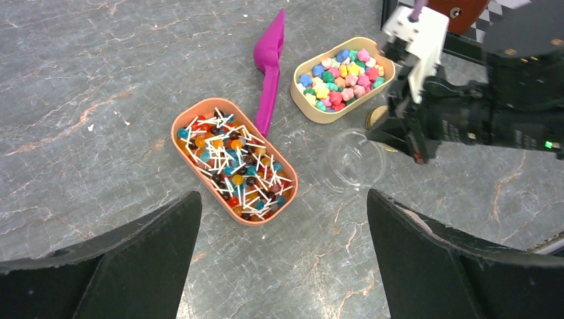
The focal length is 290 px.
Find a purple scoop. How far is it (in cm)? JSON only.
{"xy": [267, 51], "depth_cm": 44.5}
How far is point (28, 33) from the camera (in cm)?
43.3
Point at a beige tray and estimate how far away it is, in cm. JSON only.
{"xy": [359, 42], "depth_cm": 51.6}
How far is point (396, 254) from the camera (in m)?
0.109
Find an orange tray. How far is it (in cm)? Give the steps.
Location: (204, 109)
Endpoints: (205, 184), (262, 136)
Size in pixels = √((262 - 205)² + (184 - 136)²) = 75 px
Physical size ≈ 10.5 cm
Depth = focal length · physical size / size in pixels = 290 · 10.5 / 75 = 40.6 cm
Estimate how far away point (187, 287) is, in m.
0.358
